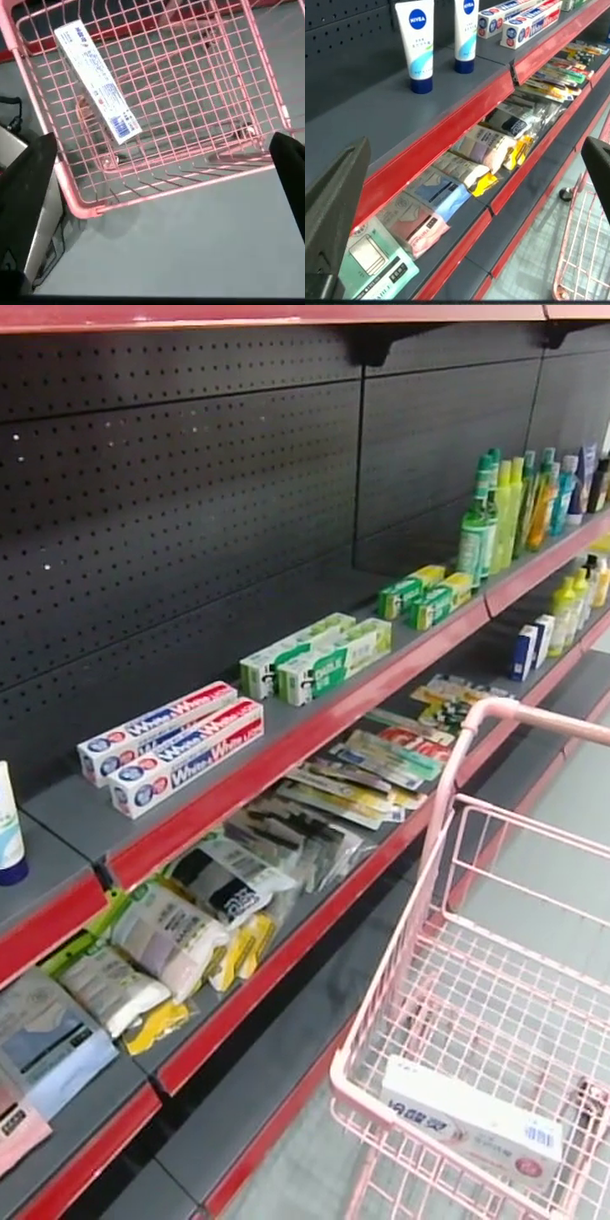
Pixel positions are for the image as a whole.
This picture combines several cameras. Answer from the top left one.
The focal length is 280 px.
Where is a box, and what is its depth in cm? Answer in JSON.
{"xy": [97, 81], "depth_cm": 41.8}
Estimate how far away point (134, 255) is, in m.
1.08
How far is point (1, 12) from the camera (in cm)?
35.6
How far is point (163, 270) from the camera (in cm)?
109.0
